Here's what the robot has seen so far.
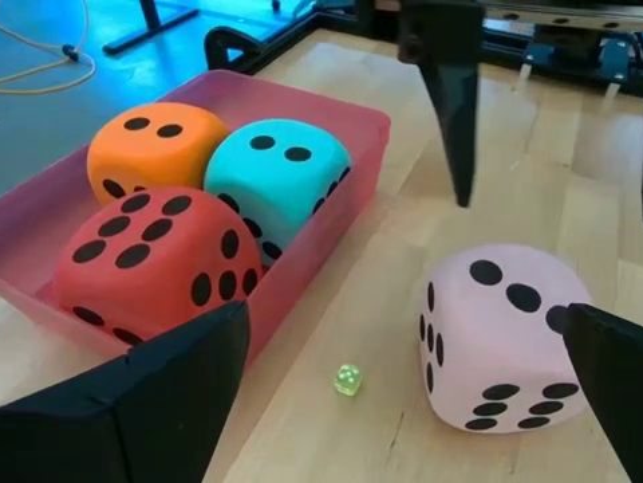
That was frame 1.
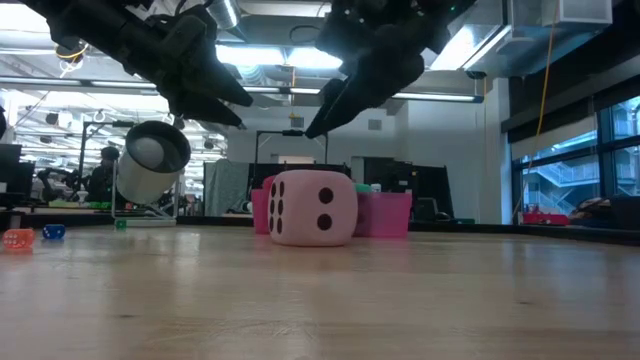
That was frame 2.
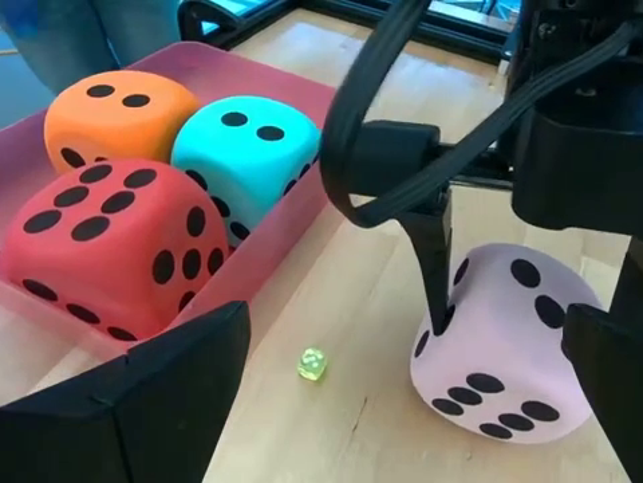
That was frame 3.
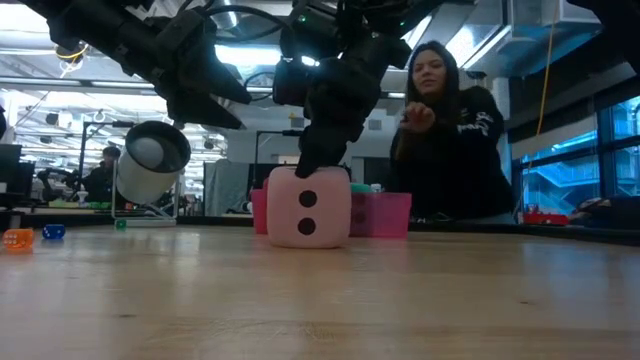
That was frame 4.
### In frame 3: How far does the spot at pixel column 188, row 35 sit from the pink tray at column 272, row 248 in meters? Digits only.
0.33

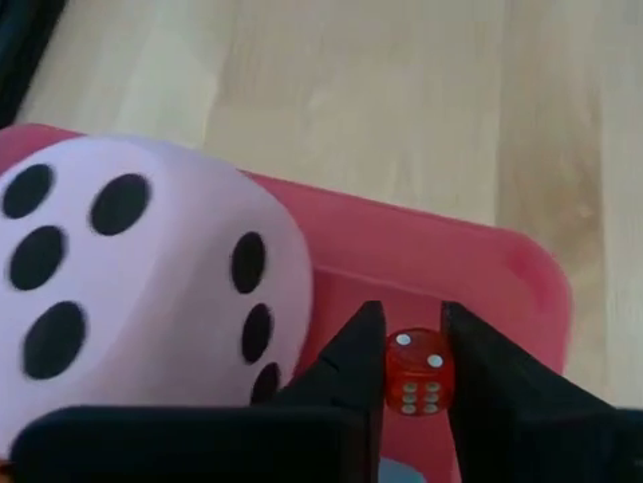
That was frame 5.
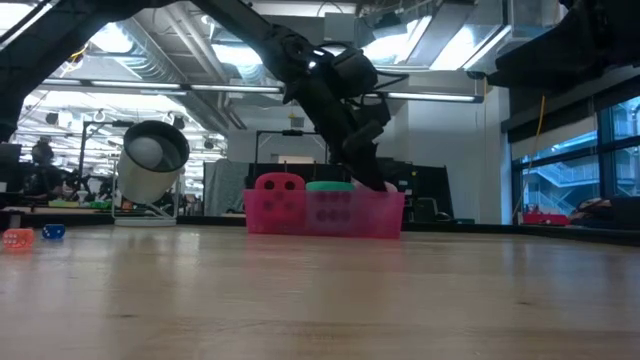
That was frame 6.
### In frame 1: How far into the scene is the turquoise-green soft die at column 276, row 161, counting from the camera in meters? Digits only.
0.28

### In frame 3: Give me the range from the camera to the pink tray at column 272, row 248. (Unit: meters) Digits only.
0.29

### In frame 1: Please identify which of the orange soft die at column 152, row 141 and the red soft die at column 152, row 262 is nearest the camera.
red soft die

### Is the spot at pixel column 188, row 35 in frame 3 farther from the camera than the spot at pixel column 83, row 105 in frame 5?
yes

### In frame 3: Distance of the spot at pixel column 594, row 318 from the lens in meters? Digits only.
0.09

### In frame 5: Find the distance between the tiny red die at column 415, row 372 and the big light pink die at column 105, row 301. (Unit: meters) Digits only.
0.06

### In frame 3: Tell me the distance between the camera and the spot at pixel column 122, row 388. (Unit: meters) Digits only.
0.07

